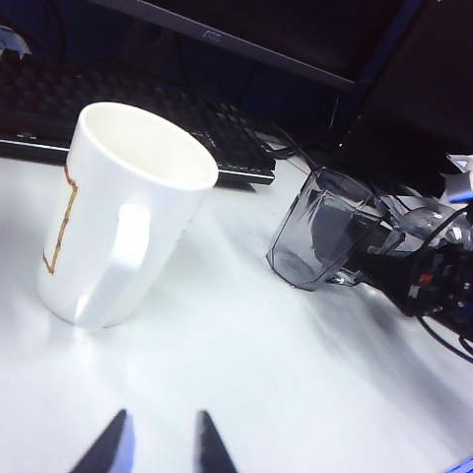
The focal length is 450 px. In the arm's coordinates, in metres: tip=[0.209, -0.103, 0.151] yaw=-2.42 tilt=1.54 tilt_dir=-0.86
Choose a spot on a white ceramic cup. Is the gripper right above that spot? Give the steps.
White ceramic cup: pixel (138, 179)
Spot straight below the gripper: below the image
Offset right in the image ≈ -0.022 m
Offset up in the image ≈ 0.142 m
Image right, in the arm's axes = (cos(yaw), sin(yaw)) = (cos(-2.42), sin(-2.42)) = (-0.751, -0.661)
Image up, in the arm's axes = (-sin(yaw), cos(yaw)) = (0.661, -0.751)
Move = offset right × image right + offset up × image up = -0.022 × (-0.751, -0.661) + 0.142 × (0.661, -0.751) = (0.110, -0.092) m
New position = tip + move = (0.209, -0.103) + (0.110, -0.092) = (0.319, -0.195) m
Distance to move = √(0.110² + (-0.092)²) = 0.143 m
Lined up (within 0.02 m)? 0.143 ≥ 0.02, so no
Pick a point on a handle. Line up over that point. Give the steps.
Handle: pixel (95, 307)
Spot straight below the gripper: below the image
Offset right in the image ≈ -0.020 m
Offset up in the image ≈ 0.126 m
Image right, in the arm's axes = (cos(yaw), sin(yaw)) = (cos(-2.42), sin(-2.42)) = (-0.751, -0.661)
Image up, in the arm's axes = (-sin(yaw), cos(yaw)) = (0.661, -0.751)
Move = offset right × image right + offset up × image up = -0.020 × (-0.751, -0.661) + 0.126 × (0.661, -0.751) = (0.098, -0.081) m
New position = tip + move = (0.209, -0.103) + (0.098, -0.081) = (0.307, -0.184) m
Distance to move = √(0.098² + (-0.081)²) = 0.127 m
Lined up before moving (within 0.02 m)? 0.127 ≥ 0.02, so no
